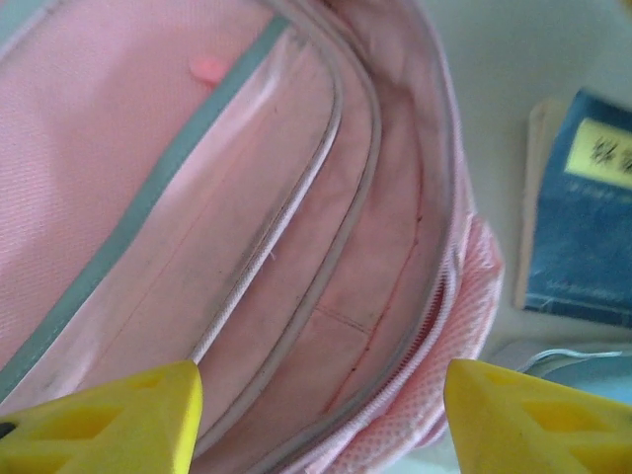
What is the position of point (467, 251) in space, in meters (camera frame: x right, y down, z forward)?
(0.067, 0.007, 0.171)

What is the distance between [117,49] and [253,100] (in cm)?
6.8

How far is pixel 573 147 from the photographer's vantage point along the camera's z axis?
226mm

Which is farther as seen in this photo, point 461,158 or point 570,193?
point 570,193

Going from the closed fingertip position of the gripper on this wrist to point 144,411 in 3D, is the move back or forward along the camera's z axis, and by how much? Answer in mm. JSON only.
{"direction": "back", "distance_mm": 25}

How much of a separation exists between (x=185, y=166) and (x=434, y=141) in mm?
110

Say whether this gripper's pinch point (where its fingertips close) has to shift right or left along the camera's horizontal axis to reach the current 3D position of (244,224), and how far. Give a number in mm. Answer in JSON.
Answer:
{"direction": "left", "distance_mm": 32}

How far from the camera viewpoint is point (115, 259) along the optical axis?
158 millimetres

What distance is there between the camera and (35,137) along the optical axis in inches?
6.59

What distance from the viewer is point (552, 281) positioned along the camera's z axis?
227mm

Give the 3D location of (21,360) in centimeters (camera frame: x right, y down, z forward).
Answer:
(-11.2, 4.7, 14.6)

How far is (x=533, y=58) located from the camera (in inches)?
10.61

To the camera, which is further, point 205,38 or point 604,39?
point 604,39

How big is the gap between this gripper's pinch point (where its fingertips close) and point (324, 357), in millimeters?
80

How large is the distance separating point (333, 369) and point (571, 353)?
129 millimetres

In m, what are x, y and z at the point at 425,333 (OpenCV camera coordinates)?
(0.042, 0.038, 0.151)

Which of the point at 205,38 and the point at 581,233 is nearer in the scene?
the point at 205,38

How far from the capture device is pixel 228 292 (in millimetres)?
155

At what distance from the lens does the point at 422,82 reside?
0.575 ft

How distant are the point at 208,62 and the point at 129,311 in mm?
116

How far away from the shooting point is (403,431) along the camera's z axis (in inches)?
5.92

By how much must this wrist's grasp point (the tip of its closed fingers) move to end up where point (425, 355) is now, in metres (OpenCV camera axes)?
(0.043, 0.014, 0.066)

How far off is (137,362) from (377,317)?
10.1 centimetres

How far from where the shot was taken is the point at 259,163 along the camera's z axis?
171 millimetres

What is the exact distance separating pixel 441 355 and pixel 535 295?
0.104 metres
